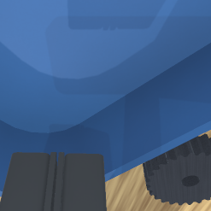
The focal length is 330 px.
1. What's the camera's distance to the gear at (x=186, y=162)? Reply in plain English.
The depth at the gear at (x=186, y=162) is 18.0 cm.
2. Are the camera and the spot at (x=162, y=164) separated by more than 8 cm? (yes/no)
Yes
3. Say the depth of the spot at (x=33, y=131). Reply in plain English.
In camera coordinates, the spot at (x=33, y=131) has a depth of 17.3 cm.
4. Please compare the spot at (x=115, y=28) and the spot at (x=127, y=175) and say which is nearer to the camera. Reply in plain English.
Looking at the spot at (x=115, y=28) and the spot at (x=127, y=175), what sits nearer the lens is the spot at (x=115, y=28).
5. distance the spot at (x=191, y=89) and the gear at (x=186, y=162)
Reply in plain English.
The segment joining the spot at (x=191, y=89) and the gear at (x=186, y=162) has a length of 6.0 cm.
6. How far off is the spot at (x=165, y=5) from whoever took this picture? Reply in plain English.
The distance from the camera to the spot at (x=165, y=5) is 13.1 cm.
